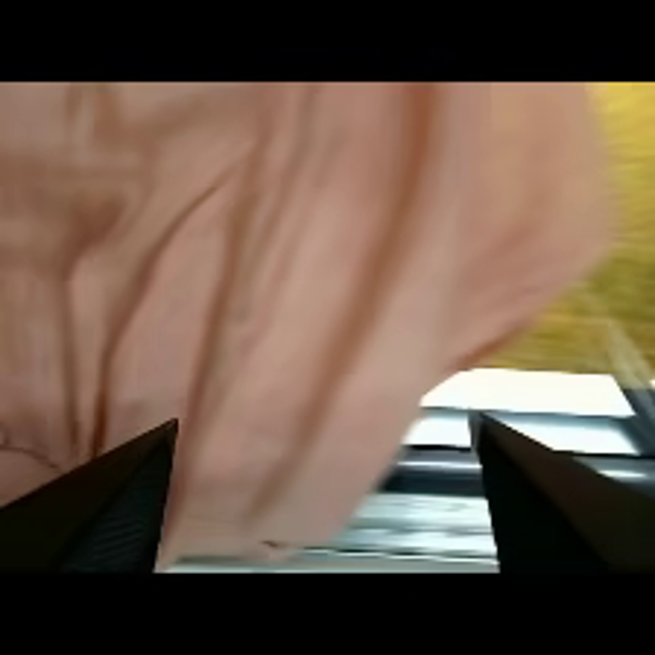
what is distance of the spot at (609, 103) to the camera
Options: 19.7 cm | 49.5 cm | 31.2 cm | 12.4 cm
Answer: 19.7 cm
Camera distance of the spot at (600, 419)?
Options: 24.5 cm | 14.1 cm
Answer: 24.5 cm
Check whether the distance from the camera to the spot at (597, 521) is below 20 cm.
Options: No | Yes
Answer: Yes
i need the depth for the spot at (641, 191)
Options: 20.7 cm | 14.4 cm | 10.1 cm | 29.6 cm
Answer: 20.7 cm
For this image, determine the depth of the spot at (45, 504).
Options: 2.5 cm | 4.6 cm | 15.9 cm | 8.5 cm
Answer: 8.5 cm
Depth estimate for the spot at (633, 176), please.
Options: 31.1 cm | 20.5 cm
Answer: 20.5 cm
